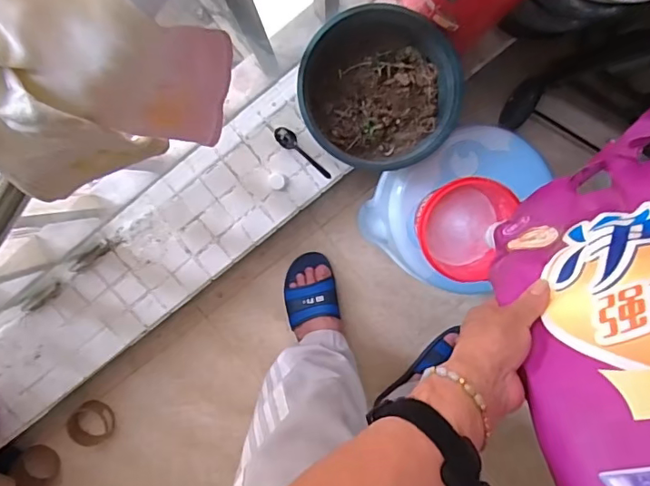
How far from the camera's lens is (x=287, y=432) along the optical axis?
1.844ft

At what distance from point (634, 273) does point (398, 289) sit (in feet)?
2.243

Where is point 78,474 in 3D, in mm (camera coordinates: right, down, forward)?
(-544, 512, 1125)

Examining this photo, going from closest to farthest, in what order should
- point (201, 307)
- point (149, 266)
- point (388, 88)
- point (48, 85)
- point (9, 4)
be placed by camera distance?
point (9, 4) < point (48, 85) < point (388, 88) < point (149, 266) < point (201, 307)

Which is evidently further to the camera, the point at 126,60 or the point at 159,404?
the point at 159,404

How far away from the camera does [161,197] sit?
3.039 ft

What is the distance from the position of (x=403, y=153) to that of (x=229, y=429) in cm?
74.0

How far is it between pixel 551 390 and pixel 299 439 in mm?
289

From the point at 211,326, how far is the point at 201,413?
7.99 inches

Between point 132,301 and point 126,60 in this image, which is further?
point 132,301

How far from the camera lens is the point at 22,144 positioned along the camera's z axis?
29.6cm

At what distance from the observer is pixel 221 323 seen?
109.6cm

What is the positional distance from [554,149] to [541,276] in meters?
0.687

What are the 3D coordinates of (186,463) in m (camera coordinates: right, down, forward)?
(-0.308, 0.492, 1.135)

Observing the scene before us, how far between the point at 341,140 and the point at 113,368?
713 mm

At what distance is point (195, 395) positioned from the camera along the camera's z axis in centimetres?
112.1

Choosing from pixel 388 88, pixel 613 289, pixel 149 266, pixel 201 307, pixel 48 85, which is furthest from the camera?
pixel 201 307

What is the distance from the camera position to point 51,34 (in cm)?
24.1

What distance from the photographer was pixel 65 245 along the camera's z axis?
84.3 cm

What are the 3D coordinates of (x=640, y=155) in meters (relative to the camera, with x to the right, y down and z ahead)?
(0.309, -0.086, 0.499)

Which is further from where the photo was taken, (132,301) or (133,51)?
(132,301)

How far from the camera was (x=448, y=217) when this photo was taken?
28.59 inches

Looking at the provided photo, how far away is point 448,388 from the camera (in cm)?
35.3
